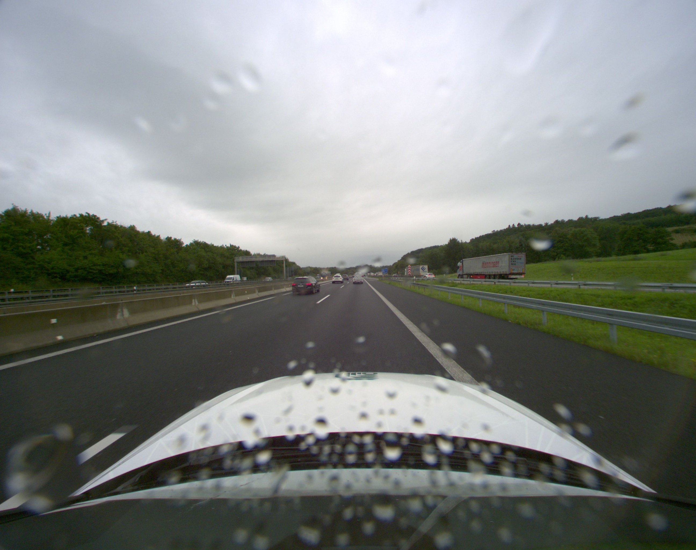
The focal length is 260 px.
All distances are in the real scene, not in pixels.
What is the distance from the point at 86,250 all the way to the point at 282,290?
138 ft

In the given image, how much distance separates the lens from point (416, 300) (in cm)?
1530

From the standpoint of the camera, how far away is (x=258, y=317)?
9649mm

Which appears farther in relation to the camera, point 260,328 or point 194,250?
point 194,250

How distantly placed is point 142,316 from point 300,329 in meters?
5.73

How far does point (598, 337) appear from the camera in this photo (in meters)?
5.68

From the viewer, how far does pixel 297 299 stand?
16.6 m

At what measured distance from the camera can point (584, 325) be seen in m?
7.24

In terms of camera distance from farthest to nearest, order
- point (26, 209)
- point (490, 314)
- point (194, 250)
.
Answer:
point (194, 250)
point (26, 209)
point (490, 314)

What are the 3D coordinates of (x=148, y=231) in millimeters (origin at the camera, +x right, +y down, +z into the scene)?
(-48664, -9784, 61904)

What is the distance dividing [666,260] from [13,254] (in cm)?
8493

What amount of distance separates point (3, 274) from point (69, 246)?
948cm

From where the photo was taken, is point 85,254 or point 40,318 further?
point 85,254

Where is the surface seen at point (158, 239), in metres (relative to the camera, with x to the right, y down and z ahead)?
(-47.57, -8.16, 63.65)

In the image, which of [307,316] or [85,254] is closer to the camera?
[307,316]

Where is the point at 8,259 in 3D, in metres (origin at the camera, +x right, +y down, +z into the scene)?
(-45.37, -1.81, 34.32)

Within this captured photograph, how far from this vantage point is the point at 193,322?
8.90 m

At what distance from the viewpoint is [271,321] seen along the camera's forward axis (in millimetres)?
8757

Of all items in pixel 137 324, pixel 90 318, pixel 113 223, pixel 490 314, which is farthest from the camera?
pixel 113 223

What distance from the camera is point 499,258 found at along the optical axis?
131 feet

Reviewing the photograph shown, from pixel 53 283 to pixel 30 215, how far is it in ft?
54.9

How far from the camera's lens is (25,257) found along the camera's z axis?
3666cm

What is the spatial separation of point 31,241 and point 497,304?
59815 mm
